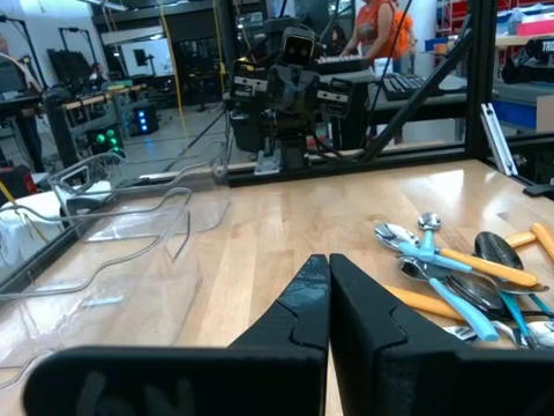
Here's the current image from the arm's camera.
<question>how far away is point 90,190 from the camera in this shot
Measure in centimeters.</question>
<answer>about 69.9 centimeters</answer>
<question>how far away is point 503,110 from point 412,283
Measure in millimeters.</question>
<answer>about 2590 millimeters</answer>
